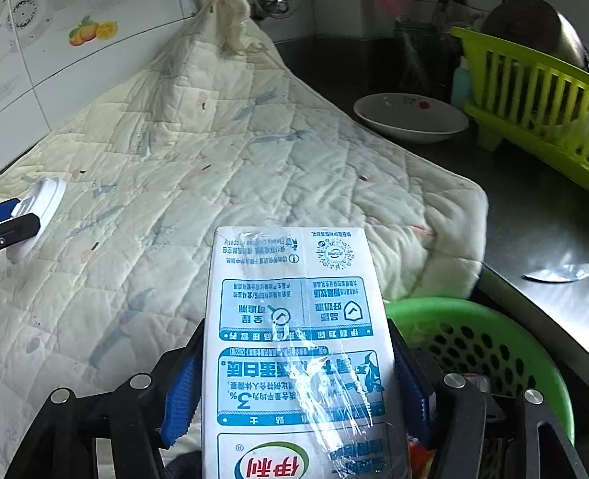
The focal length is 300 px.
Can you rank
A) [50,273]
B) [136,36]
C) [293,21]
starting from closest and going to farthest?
[50,273] < [136,36] < [293,21]

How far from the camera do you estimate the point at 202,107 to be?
456 mm

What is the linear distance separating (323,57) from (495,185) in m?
0.532

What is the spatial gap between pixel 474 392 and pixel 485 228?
0.726 feet

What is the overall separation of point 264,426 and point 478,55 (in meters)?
0.460

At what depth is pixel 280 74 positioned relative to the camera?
474 millimetres

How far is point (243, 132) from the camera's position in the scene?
44.1cm

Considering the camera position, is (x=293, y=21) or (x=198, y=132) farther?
(x=293, y=21)

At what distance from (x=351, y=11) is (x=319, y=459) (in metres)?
0.727

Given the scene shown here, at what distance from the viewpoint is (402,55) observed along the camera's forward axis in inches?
20.50

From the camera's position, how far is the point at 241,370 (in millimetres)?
85

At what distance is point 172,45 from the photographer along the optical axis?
424 millimetres

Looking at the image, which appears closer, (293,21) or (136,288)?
(136,288)

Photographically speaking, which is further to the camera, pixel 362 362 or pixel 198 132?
pixel 198 132

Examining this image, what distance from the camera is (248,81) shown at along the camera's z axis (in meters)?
0.476

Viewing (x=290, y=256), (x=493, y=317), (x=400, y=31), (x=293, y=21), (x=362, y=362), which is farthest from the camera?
(x=293, y=21)

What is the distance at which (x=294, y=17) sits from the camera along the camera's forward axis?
56.5 cm

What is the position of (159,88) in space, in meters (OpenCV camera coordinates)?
(-0.238, -0.270, 0.434)

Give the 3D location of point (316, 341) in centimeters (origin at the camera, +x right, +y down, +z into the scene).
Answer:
(0.7, 3.3, 9.3)

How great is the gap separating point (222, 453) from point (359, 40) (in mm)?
691

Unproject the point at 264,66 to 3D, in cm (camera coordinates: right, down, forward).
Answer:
(-5.5, -31.8, 47.2)

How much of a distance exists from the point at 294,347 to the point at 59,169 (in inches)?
23.09

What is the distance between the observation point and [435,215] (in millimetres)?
257
